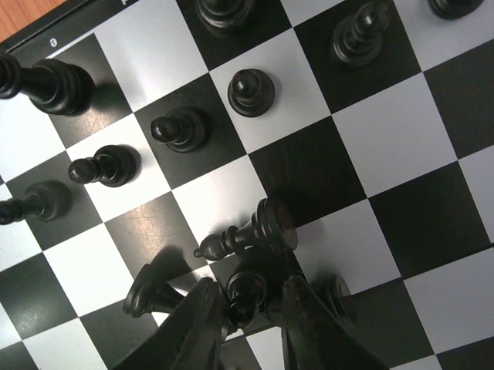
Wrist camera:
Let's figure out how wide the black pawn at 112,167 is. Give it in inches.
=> 0.5 in or so.
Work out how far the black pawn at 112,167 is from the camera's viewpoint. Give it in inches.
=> Maybe 4.1 in.
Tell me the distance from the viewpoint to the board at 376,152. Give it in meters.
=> 0.102 m.
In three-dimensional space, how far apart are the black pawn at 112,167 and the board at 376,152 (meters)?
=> It comes to 0.091 m.
